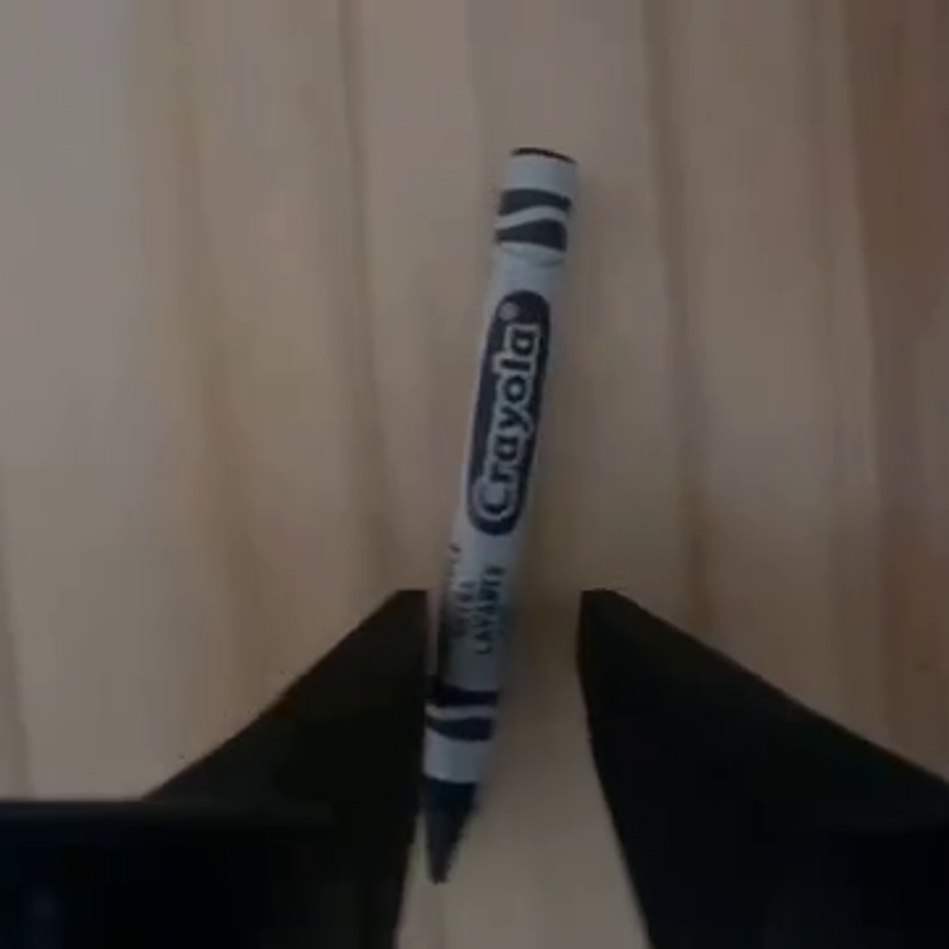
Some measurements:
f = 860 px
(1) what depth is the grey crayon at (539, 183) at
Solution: about 10.0 cm
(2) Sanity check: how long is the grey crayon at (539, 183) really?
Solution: about 8.9 cm
